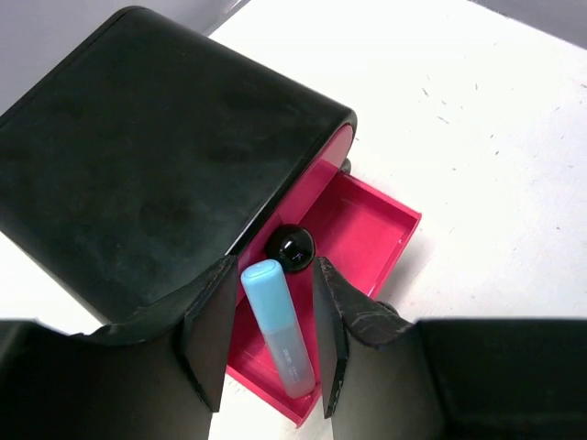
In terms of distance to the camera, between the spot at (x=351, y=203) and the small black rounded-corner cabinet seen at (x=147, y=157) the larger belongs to the spot at (x=351, y=203).
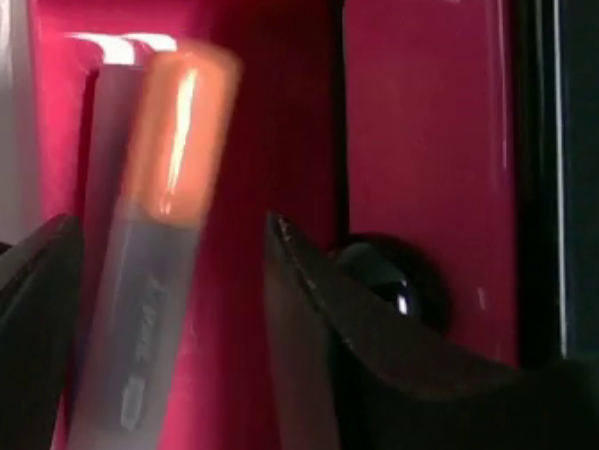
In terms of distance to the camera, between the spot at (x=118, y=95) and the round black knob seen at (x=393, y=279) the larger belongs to the spot at (x=118, y=95).
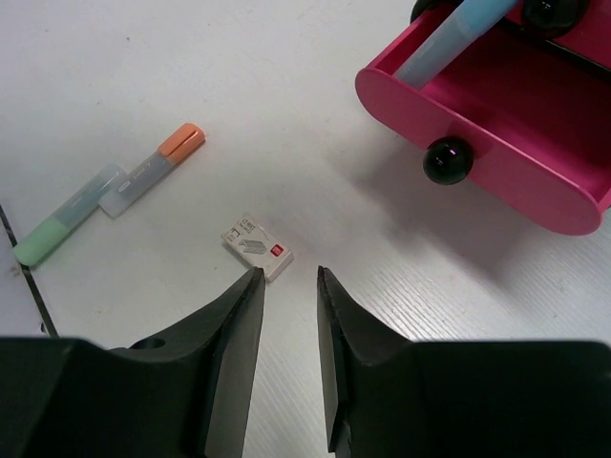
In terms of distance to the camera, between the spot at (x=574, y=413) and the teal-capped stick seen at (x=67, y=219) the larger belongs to the teal-capped stick seen at (x=67, y=219).
